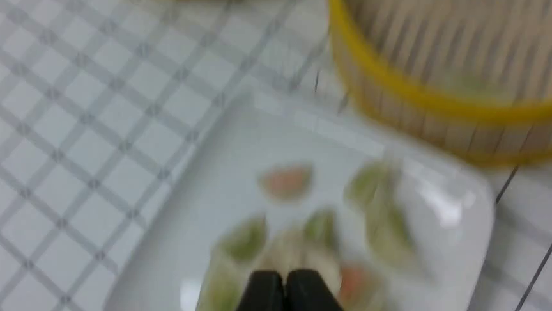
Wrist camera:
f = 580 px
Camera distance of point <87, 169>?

21.0 in

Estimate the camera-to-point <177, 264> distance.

18.2 in

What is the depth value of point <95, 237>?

19.6 in

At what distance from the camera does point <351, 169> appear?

18.2 in

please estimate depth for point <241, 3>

22.9 in

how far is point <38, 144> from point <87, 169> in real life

2.5 in

